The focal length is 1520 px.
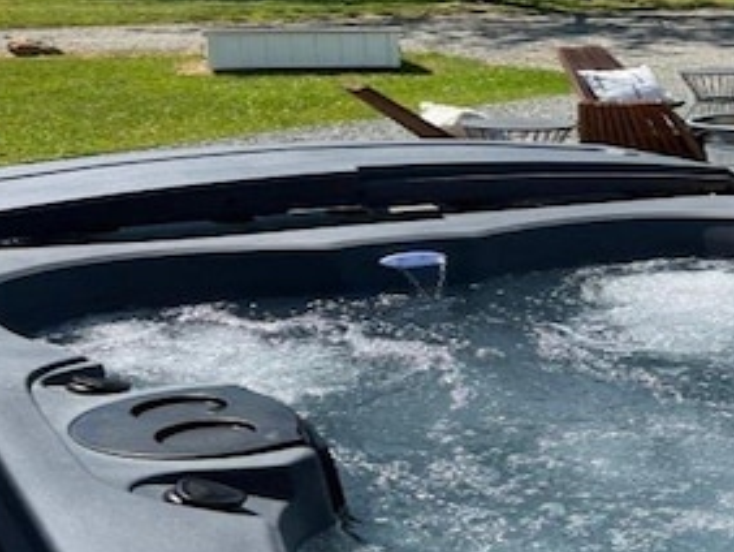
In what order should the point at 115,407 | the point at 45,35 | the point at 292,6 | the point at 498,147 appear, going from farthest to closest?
the point at 292,6
the point at 45,35
the point at 498,147
the point at 115,407

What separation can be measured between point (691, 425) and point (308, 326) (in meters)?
1.31

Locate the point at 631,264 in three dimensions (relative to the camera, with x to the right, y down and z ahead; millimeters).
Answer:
(901, -37, 5148)

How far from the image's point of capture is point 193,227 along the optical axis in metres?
4.95

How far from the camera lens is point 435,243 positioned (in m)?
4.98

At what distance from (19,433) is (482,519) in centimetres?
114

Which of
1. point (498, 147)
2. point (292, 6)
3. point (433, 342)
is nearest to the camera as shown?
point (433, 342)

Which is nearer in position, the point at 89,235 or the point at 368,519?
the point at 368,519

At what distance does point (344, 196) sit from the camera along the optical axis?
5177 millimetres

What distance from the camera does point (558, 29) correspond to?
61.4 feet

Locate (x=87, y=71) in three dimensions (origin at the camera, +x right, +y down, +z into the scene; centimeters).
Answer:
(-266, -197, 1487)

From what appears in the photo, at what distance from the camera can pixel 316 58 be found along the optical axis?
14.7m

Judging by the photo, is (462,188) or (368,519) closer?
(368,519)

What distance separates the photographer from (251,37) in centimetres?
1456

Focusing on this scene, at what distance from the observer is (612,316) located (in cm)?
490

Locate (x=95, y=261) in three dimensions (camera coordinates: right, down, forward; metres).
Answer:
(-0.78, -0.05, 4.56)

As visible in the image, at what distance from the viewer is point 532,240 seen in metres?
5.07

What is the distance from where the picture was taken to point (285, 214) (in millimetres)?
5122

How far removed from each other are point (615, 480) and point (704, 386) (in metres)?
0.76

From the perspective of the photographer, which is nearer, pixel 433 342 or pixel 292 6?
pixel 433 342

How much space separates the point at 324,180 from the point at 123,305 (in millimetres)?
871

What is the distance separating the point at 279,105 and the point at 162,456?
9.68 m

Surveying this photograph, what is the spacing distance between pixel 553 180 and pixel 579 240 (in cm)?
31
